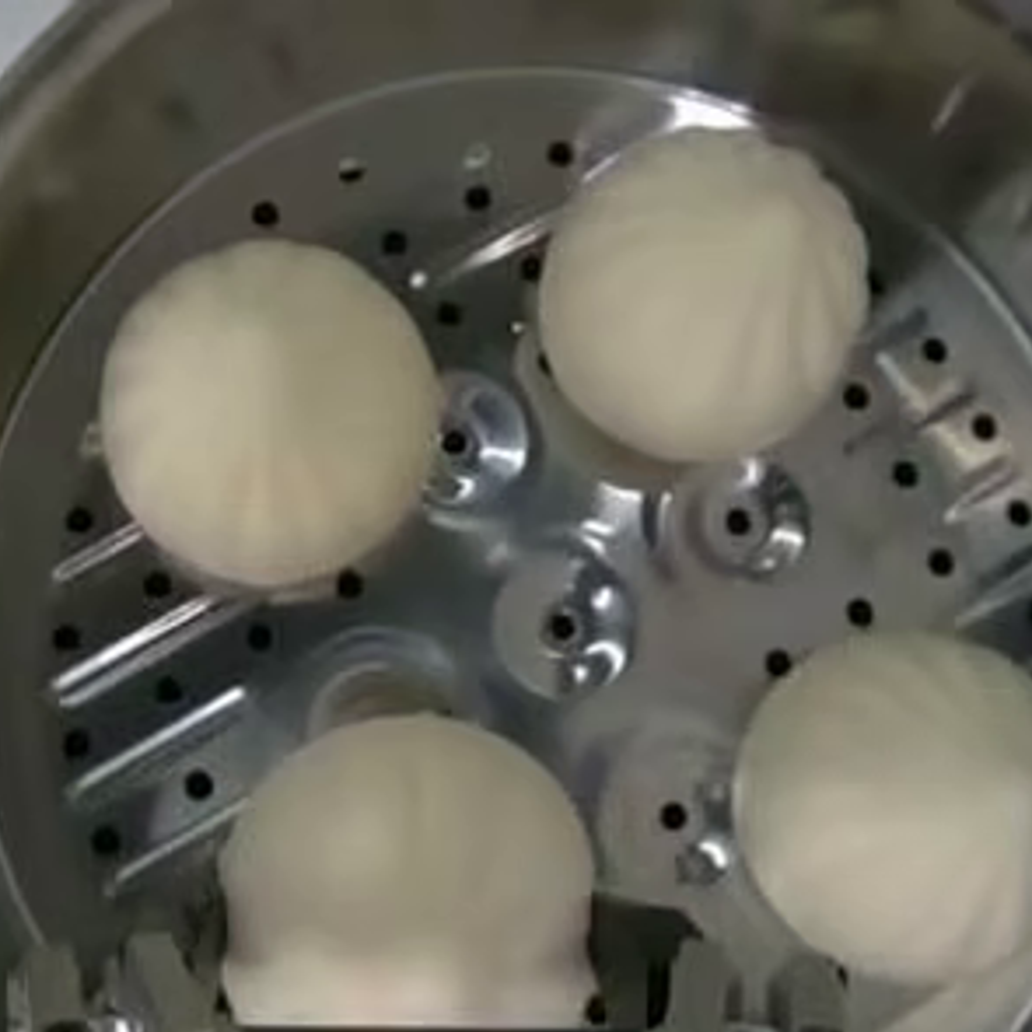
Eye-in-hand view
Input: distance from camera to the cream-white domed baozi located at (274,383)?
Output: Roughly 9.2 inches.
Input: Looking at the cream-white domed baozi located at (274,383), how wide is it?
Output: Roughly 2.8 inches.
